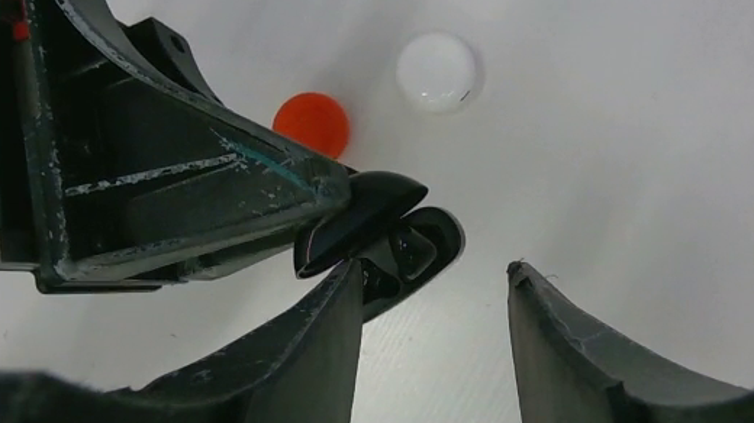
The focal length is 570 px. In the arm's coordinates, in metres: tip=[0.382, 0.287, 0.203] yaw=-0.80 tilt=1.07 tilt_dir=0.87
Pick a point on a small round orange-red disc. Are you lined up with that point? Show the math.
Small round orange-red disc: at (312, 119)
Where the gripper would land if lowered straight down: (448, 277)
Offset right in the image ≈ -0.110 m
Offset up in the image ≈ 0.107 m
Image right, in the arm's axes = (cos(yaw), sin(yaw)) = (cos(-0.80), sin(-0.80)) = (0.697, -0.717)
Image up, in the arm's axes = (-sin(yaw), cos(yaw)) = (0.717, 0.697)
Move = offset right × image right + offset up × image up = -0.110 × (0.697, -0.717) + 0.107 × (0.717, 0.697) = (0.000, 0.153) m
Target = tip + move = (0.382, 0.287) + (0.000, 0.153) = (0.382, 0.440) m
Length of the move = √(0.000² + 0.153²) = 0.153 m
Lined up (within 0.02 m)? 0.153 ≥ 0.02, so no
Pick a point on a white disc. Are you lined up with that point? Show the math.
White disc: at (437, 65)
Where the gripper would land if lowered straight down: (448, 277)
Offset right in the image ≈ -0.030 m
Offset up in the image ≈ 0.135 m
Image right, in the arm's axes = (cos(yaw), sin(yaw)) = (cos(-0.80), sin(-0.80)) = (0.697, -0.717)
Image up, in the arm's axes = (-sin(yaw), cos(yaw)) = (0.717, 0.697)
Move = offset right × image right + offset up × image up = -0.030 × (0.697, -0.717) + 0.135 × (0.717, 0.697) = (0.076, 0.116) m
Target = tip + move = (0.382, 0.287) + (0.076, 0.116) = (0.458, 0.403) m
Length of the move = √(0.076² + 0.116²) = 0.139 m
Lined up (within 0.02 m)? 0.139 ≥ 0.02, so no
